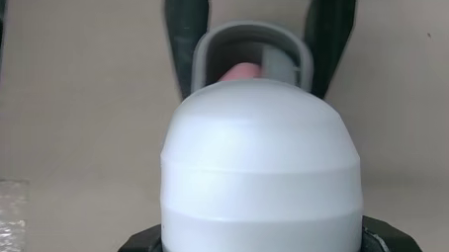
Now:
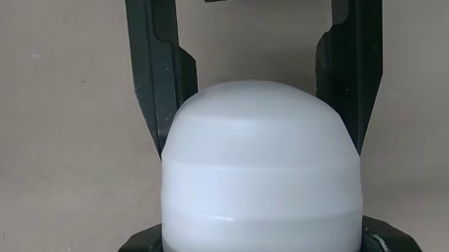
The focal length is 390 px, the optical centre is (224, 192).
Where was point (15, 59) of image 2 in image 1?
[94, 81]
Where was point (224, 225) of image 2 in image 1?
moved
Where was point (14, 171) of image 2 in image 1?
[77, 172]
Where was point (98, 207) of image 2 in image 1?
[145, 209]
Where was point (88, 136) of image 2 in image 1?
[146, 149]
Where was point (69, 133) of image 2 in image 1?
[130, 145]
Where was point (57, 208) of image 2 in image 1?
[110, 206]
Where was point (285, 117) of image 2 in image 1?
moved
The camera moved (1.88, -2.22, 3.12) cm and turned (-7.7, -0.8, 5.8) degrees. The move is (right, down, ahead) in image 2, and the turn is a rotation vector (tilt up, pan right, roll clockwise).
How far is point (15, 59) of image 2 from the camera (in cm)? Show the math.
In image 1: (94, 81)
Lens distortion: small
With the camera's turn undone = (94, 81) rotated by (7.7, 0.8, -5.8) degrees = (80, 37)
Disparity in x = 80 − 15 = 65 px
Pixels from centre = 80 − 224 = -144 px
Depth = (focal length × move right − pixels from centre × move ahead) / disparity = (390 × 1.88 − (-144) × 3.12) / 65 = (733.2 − (-449.28)) / 65 = 1182.48 / 65 = 18.2 cm
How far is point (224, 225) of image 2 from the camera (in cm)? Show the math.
In image 1: it moved, so can't triangulate
Estimated depth ≈ 7.1 cm
